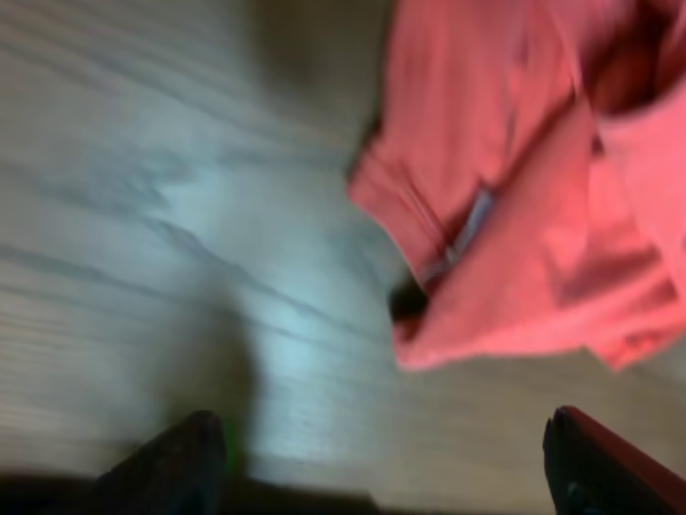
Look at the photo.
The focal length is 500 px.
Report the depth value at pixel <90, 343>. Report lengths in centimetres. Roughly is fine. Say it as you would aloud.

twenty-two centimetres

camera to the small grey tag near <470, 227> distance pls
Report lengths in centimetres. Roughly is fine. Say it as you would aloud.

twenty-one centimetres

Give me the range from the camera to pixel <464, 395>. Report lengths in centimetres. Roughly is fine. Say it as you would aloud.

twenty-six centimetres

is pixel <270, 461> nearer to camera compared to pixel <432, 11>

nope

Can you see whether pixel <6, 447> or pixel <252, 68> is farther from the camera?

pixel <6, 447>

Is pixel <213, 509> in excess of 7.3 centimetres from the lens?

yep

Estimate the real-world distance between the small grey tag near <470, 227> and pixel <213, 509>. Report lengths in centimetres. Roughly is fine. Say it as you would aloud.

fifteen centimetres

